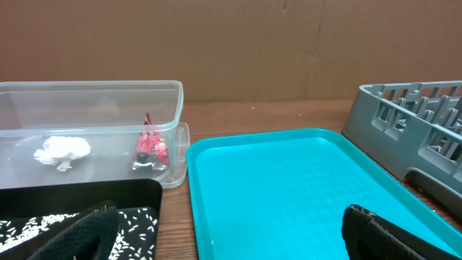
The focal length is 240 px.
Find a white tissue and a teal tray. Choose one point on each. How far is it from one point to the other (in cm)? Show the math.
White tissue: at (65, 149), depth ≈ 28.3 cm
Teal tray: at (278, 180), depth ≈ 36.0 cm
Difference in the image plane ≈ 27.9 cm
Depth difference = 36.0 - 28.3 = 7.7 cm
Total distance = √(difference in the image plane² + depth difference²) = √(27.9² + 7.7²) = 28.9 cm
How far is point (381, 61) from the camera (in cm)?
63.5
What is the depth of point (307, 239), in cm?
27.4
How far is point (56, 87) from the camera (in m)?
0.401
